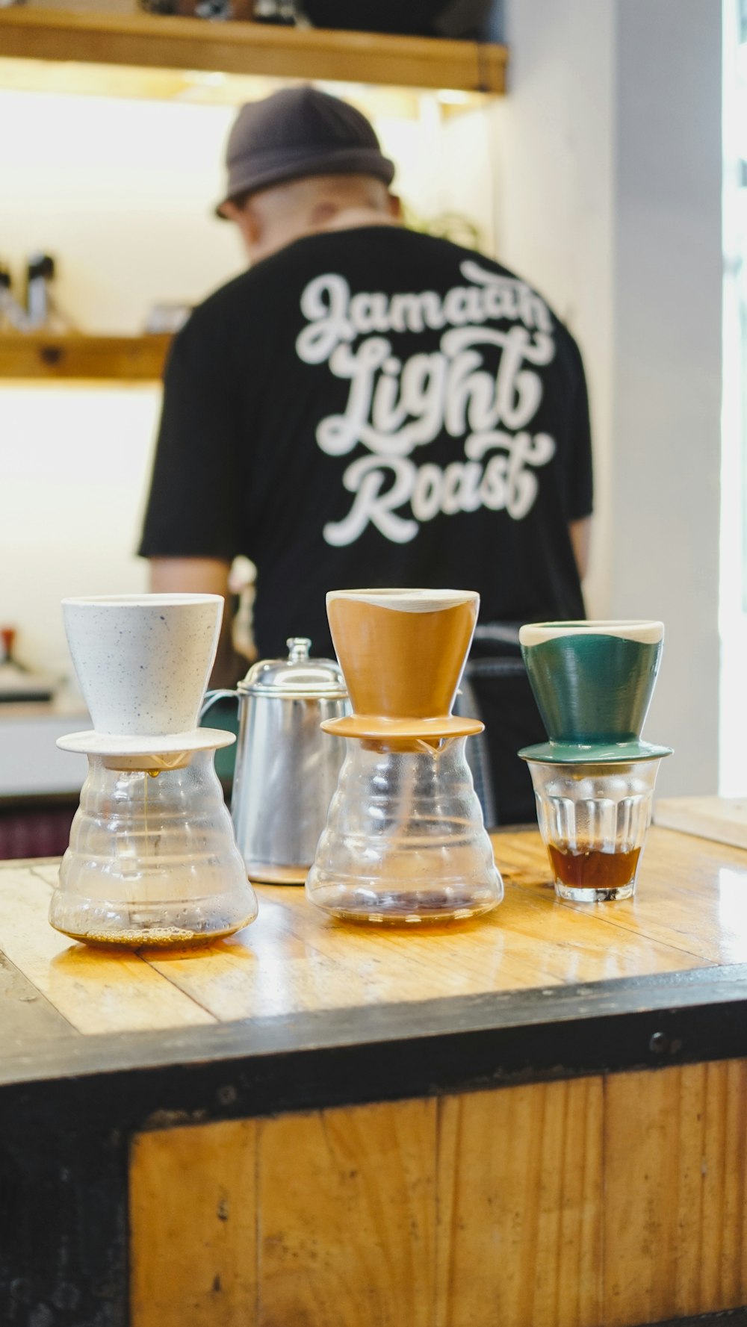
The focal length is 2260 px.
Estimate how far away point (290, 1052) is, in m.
1.14
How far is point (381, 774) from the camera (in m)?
1.35
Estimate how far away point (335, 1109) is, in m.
1.15
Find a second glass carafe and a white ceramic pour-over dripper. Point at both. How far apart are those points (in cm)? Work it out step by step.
Second glass carafe: at (405, 838), depth: about 134.0 cm
White ceramic pour-over dripper: at (143, 670), depth: about 128.5 cm
Offset in the image plane: about 17.9 cm
Depth offset = 134.0 - 128.5 = 5.5 cm
Straight-line distance = sqrt(offset in the image plane^2 + depth offset^2) = sqrt(17.9^2 + 5.5^2) = 18.7 cm
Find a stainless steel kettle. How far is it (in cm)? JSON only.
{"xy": [285, 762], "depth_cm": 149.1}
